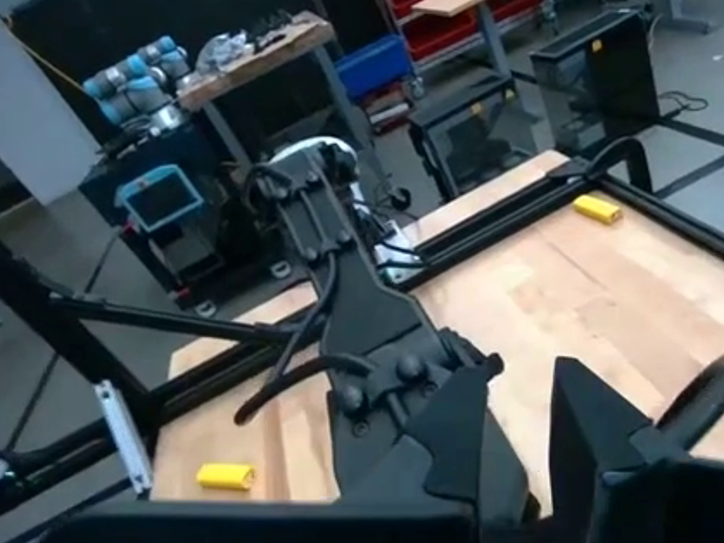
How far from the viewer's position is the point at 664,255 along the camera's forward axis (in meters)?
0.62

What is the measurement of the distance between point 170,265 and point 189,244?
0.14 metres

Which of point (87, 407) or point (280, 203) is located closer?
point (280, 203)

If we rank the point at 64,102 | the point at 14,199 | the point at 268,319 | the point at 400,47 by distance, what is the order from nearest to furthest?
the point at 268,319 → the point at 400,47 → the point at 64,102 → the point at 14,199

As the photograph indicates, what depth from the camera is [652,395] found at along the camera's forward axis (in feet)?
1.59

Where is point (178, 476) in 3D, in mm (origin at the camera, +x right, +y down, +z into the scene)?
(-226, 256, 719)

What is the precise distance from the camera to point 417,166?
10.582 feet

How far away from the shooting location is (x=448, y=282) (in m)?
0.78

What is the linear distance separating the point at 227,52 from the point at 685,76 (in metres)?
2.29

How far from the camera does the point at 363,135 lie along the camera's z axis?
3034 mm

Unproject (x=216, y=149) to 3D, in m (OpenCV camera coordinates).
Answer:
(-0.718, -0.611, 2.940)

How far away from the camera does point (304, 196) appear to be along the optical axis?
1.263ft

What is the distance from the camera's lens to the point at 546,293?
664mm

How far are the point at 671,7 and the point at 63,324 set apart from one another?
12.730 ft

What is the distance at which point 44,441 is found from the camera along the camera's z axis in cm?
273.6

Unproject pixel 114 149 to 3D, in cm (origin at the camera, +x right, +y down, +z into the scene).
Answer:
(-112.7, -55.9, 274.0)

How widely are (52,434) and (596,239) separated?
9.155 ft

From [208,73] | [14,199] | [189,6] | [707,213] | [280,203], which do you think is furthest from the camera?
[14,199]

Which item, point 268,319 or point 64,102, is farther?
point 64,102

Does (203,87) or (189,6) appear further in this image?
(189,6)

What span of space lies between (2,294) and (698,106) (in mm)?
2785

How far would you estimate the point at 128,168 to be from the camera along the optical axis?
2.63 metres

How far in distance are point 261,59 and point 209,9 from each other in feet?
6.22
